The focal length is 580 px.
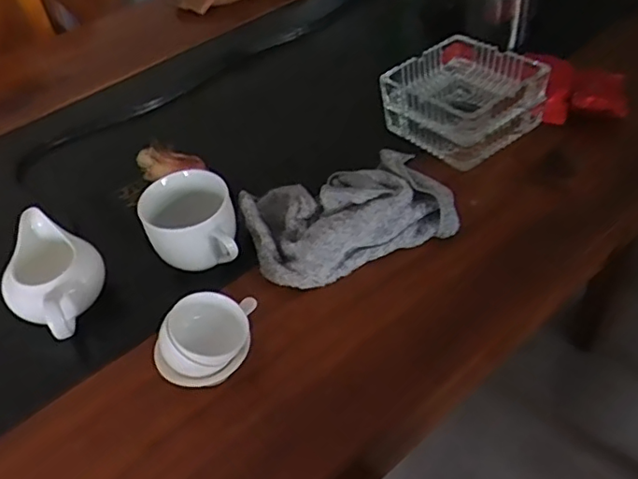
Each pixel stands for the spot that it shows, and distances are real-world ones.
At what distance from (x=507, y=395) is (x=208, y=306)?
0.87m

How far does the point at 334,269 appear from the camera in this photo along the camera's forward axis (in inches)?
19.23

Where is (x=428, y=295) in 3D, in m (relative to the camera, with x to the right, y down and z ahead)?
(0.092, 0.047, 0.491)

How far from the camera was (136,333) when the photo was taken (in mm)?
488

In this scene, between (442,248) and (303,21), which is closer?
(442,248)

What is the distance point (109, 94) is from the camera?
739 millimetres

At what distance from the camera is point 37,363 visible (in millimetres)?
482

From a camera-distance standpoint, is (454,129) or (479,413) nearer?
(454,129)

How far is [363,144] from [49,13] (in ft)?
3.84

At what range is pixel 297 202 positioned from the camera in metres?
0.51

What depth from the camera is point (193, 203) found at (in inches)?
19.37

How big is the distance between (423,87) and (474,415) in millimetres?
716

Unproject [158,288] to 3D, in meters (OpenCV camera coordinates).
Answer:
(-0.141, 0.043, 0.510)

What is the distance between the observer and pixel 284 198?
54.4 cm

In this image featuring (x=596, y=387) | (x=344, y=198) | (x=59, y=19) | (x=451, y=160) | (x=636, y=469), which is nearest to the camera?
(x=344, y=198)

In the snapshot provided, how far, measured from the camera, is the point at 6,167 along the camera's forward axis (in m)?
0.65

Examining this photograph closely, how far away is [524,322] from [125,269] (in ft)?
1.17

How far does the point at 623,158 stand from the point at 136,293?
0.53 metres

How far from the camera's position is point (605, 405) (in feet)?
3.94

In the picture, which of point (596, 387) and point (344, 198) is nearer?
point (344, 198)

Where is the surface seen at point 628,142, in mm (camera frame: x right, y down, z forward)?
(331, -103, 621)

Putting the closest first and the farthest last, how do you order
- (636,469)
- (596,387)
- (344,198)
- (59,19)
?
1. (344,198)
2. (636,469)
3. (596,387)
4. (59,19)

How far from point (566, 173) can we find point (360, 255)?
0.24 meters
